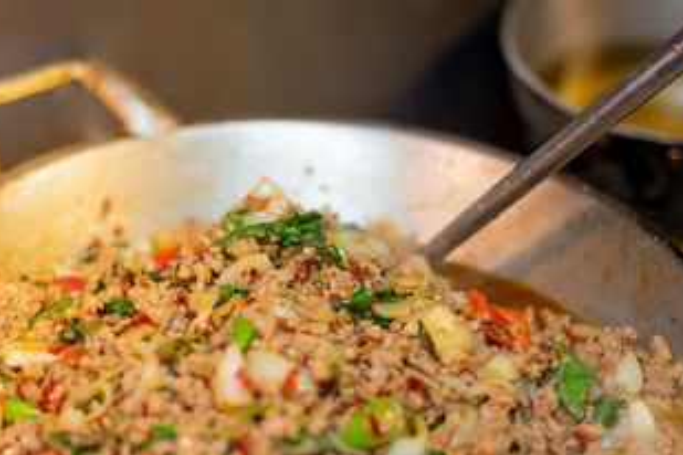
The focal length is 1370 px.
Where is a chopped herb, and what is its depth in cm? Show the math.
Position in the image: (286, 235)
Edges: (219, 239), (326, 237)
Size in pixels = √((326 - 219)² + (239 - 237)²) = 107 px
True size ≈ 4.7 cm
Depth = focal length × true size / size in pixels = 1370 × 4.7 / 107 = 60.2 cm
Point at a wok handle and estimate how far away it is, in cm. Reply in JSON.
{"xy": [25, 85], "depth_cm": 62.1}
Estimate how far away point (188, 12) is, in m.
0.797
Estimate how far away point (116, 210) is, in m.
0.668
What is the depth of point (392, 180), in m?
0.675
